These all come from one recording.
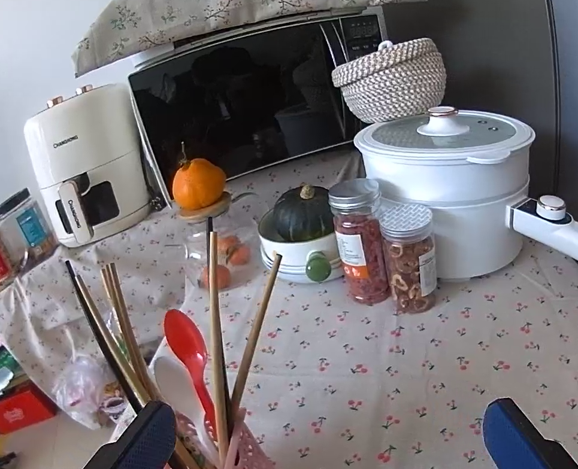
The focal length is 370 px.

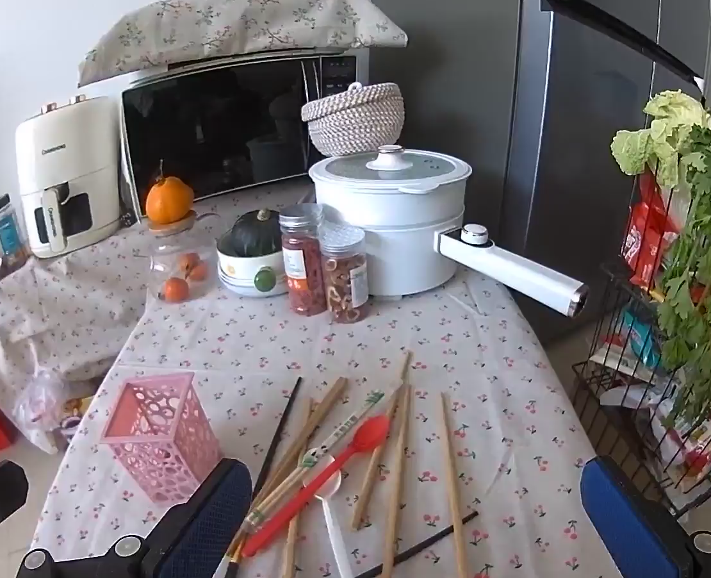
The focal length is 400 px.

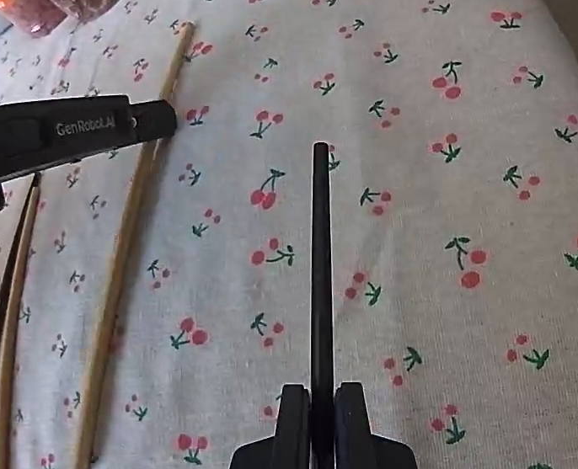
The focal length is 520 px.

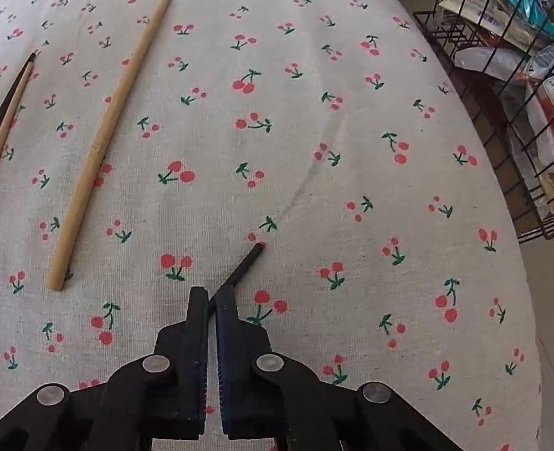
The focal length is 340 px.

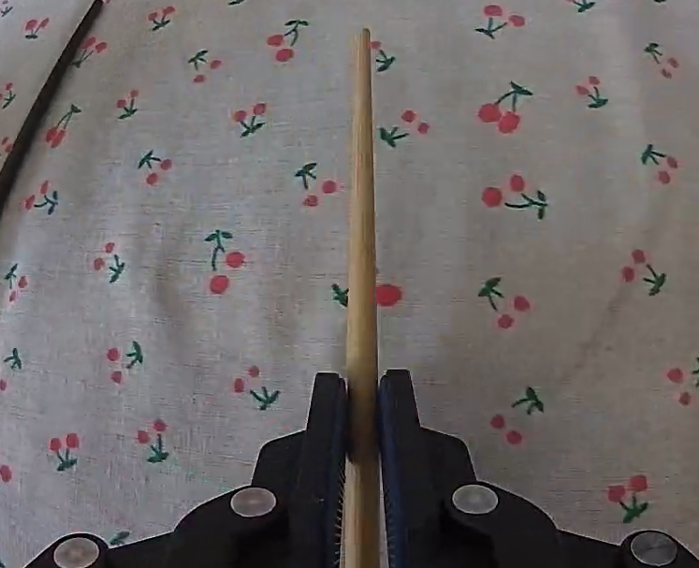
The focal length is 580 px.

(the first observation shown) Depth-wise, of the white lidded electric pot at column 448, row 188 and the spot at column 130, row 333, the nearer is the spot at column 130, row 333.
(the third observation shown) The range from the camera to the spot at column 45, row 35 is 357 millimetres.
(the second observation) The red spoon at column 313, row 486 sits 305 millimetres from the camera.
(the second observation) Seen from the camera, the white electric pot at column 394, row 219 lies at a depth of 493 millimetres.
